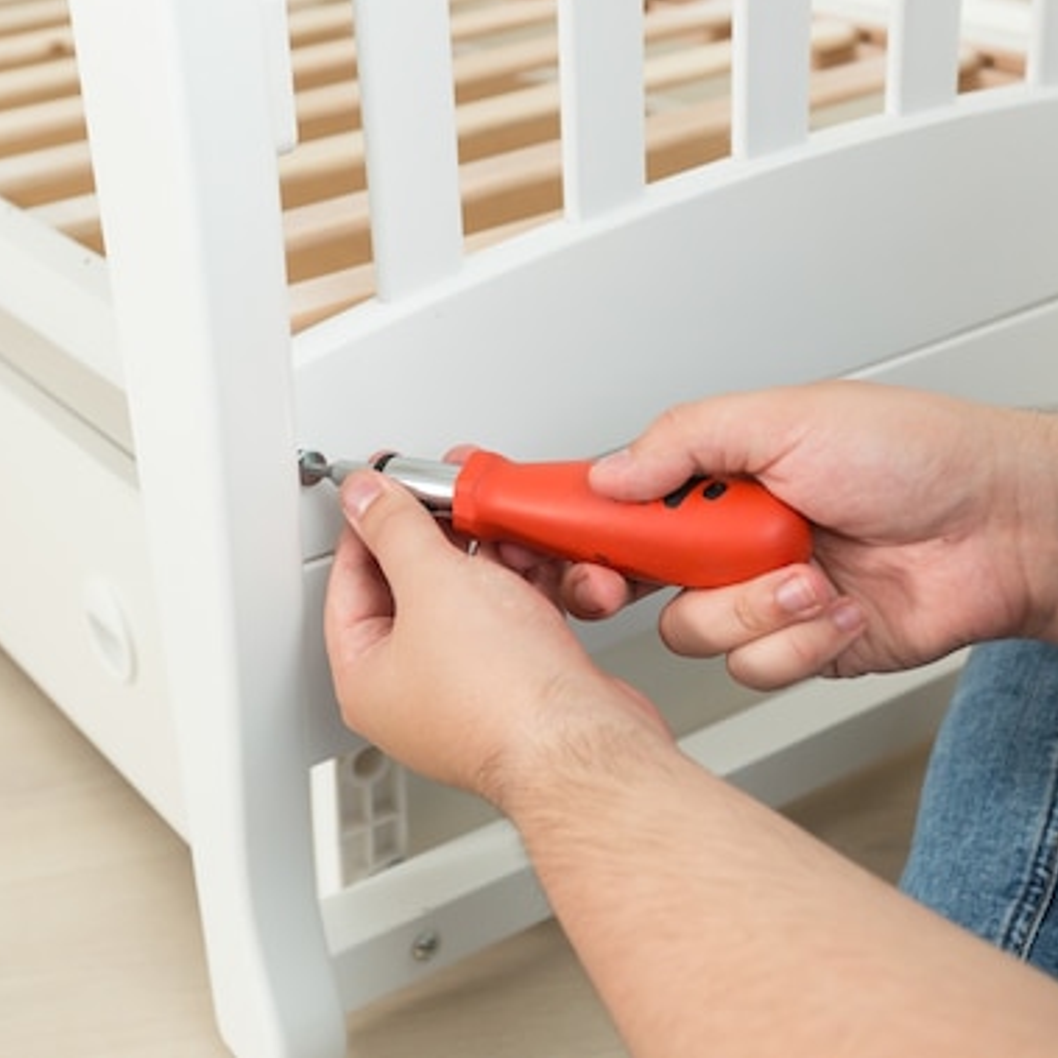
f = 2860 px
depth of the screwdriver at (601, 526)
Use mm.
It's about 1250mm away.
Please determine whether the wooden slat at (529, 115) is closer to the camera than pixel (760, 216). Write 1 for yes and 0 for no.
0
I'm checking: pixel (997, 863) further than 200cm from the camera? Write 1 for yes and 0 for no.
0
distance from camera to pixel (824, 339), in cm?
Its depth is about 148.4cm.
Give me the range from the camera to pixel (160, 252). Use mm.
Estimated at 1255mm.
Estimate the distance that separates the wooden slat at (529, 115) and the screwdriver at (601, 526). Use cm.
Best guess: 48.7cm.
